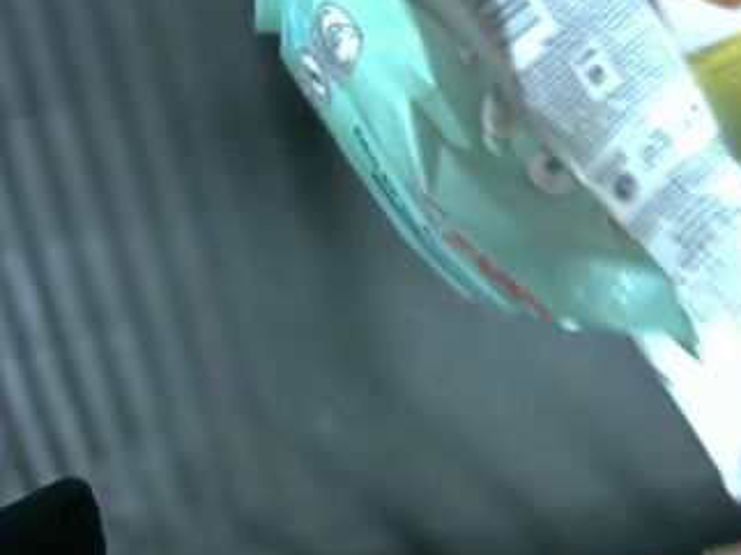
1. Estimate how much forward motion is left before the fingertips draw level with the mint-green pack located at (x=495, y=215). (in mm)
82
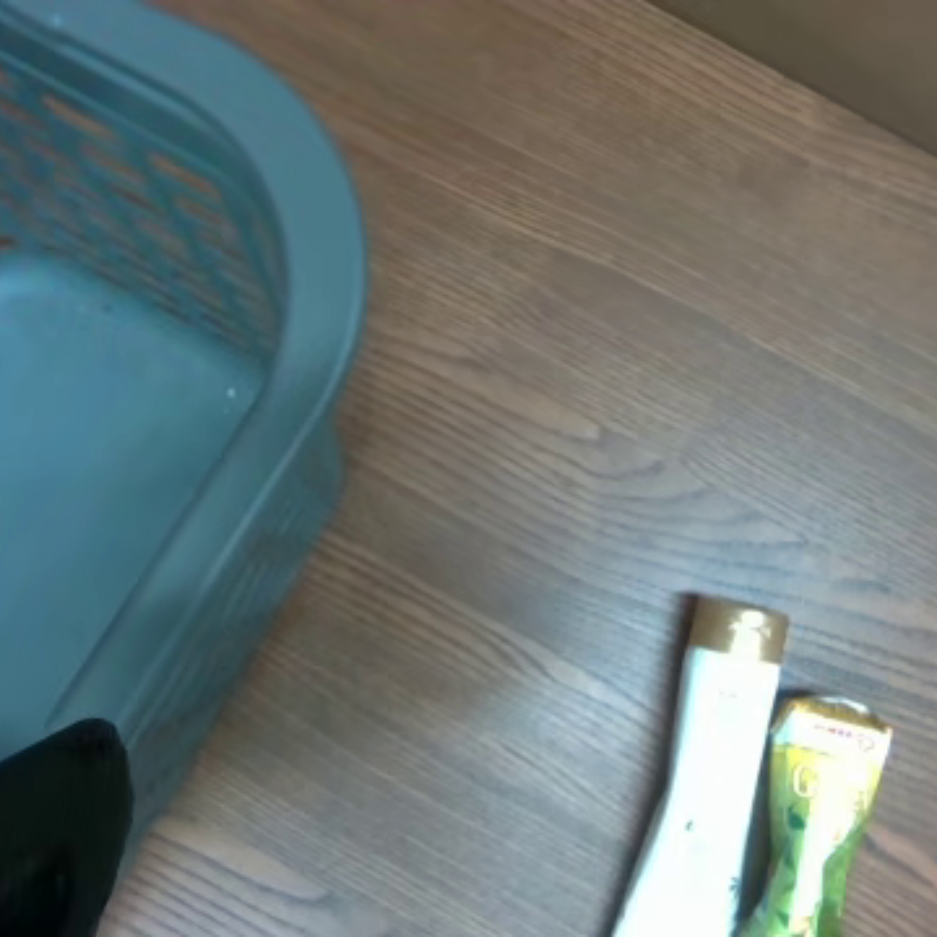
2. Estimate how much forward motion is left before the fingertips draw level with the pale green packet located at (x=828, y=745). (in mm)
246
